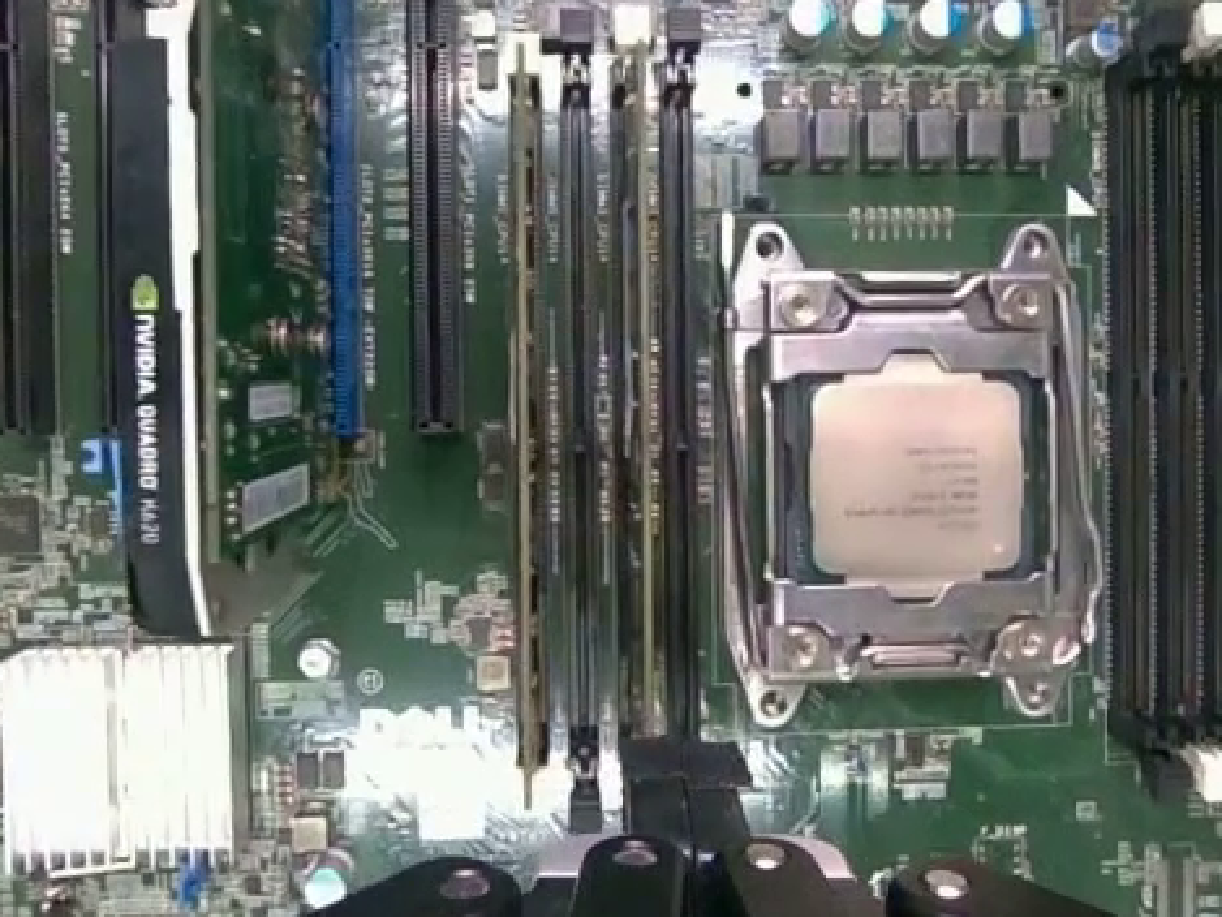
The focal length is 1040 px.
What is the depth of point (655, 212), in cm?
21.0
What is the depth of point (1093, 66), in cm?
21.2
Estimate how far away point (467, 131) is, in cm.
20.9
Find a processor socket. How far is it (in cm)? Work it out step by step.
Pixel: (910, 532)
Endpoints: (909, 677), (912, 276)
Apparent span = sqrt((912 - 909)^2 + (677 - 276)^2) = 401 px
Actual span ≈ 8.2 cm
Distance from the camera = focal length * actual span / apparent span = 1040 * 8.2 / 401 = 21.3 cm
